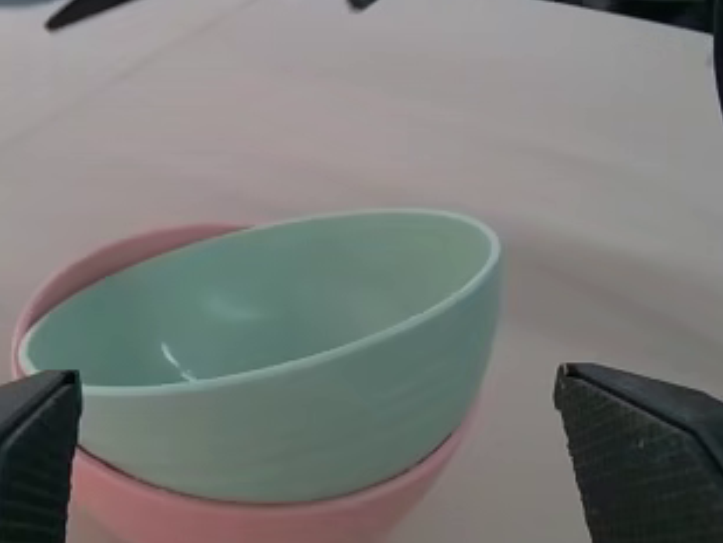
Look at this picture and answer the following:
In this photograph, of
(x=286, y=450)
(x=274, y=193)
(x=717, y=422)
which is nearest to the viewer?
(x=717, y=422)

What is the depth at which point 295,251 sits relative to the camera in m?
0.297

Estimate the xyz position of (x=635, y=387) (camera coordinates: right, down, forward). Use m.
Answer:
(0.026, 0.011, 0.093)

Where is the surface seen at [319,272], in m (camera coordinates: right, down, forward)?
(-0.014, 0.001, 0.295)

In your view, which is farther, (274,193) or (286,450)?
(274,193)

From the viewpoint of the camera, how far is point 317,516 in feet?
0.689

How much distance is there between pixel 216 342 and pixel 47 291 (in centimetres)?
5.6

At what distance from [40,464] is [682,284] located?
1.226ft

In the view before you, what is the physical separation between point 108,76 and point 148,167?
12.7cm

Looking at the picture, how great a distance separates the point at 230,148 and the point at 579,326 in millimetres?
201

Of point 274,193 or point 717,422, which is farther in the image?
point 274,193

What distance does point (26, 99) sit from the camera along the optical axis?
513 millimetres

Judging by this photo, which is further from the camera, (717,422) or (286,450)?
(286,450)

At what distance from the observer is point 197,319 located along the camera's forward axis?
0.293 meters

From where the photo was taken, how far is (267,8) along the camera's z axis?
68.4 cm

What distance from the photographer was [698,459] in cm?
7.7

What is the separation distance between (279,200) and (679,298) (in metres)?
0.179

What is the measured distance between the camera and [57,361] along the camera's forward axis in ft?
0.834

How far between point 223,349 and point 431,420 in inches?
3.79

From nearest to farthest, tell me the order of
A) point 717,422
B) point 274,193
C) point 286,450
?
point 717,422 < point 286,450 < point 274,193

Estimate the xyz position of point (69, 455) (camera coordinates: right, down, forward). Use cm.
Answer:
(-3.0, 1.9, 9.2)

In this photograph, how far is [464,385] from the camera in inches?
8.85

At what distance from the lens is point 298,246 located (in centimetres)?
29.6
